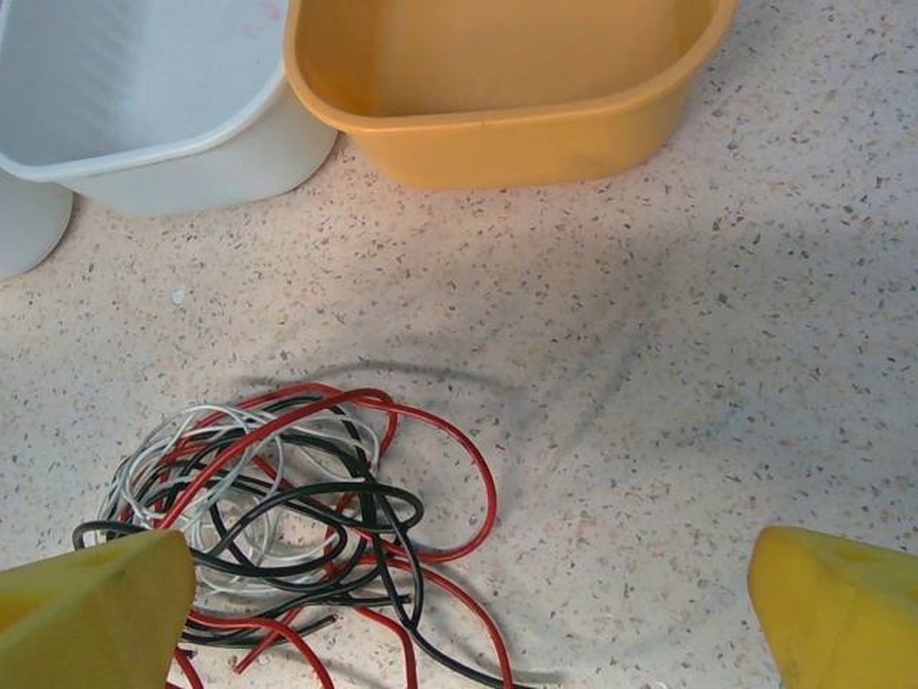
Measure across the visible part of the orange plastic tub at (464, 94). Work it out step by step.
Physical span ≈ 13.9 cm
Edge pixels: (297, 94), (687, 94)
Apparent span = 687 - 297 = 390 px
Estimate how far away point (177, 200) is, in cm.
26.9
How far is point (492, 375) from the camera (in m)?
0.23
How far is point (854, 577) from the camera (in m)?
0.07
